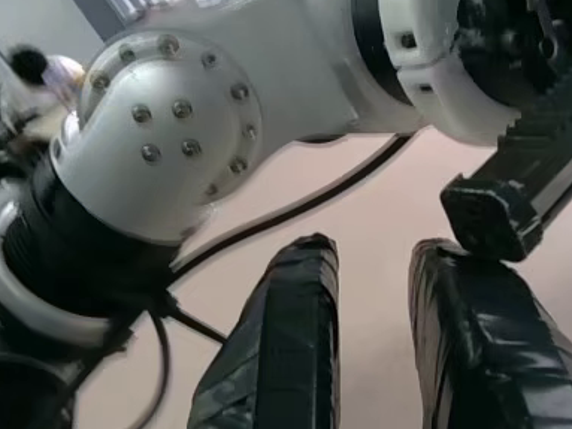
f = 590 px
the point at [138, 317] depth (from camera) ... 21.0 centimeters.
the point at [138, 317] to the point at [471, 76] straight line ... 13.9 centimeters.
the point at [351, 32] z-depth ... 15.4 centimeters.
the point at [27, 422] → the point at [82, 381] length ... 2.3 centimeters.
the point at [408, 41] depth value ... 13.3 centimeters.
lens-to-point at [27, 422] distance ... 21.4 centimeters.
